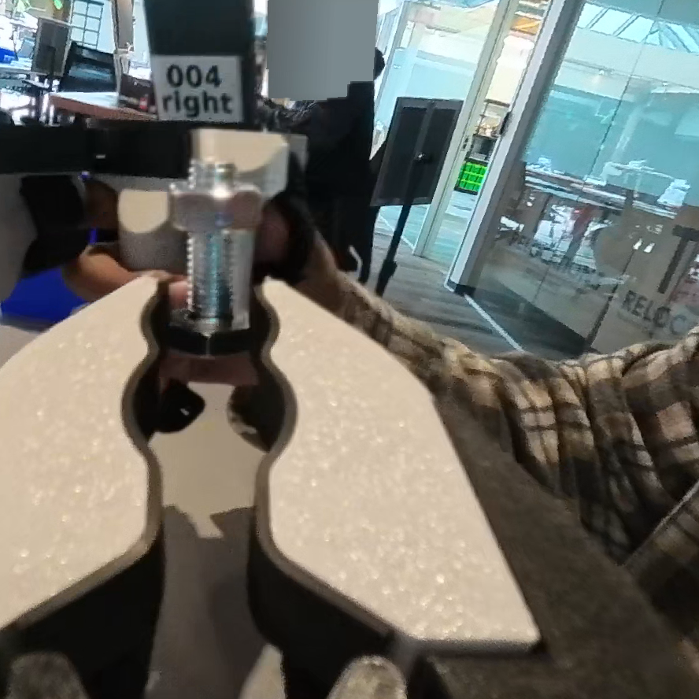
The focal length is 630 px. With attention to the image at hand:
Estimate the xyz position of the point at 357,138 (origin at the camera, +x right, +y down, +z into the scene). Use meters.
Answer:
(0.008, -0.651, 1.983)

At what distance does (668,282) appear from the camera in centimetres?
307.5

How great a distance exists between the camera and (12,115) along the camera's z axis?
4.26 metres

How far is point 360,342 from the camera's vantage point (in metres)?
0.11

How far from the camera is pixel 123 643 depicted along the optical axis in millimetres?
72

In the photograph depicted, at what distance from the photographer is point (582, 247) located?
3.52 m

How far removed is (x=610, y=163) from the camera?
350.6 cm

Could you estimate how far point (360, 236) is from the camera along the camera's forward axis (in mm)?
2272

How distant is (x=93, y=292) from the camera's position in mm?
226

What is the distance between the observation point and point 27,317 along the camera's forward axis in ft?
1.68
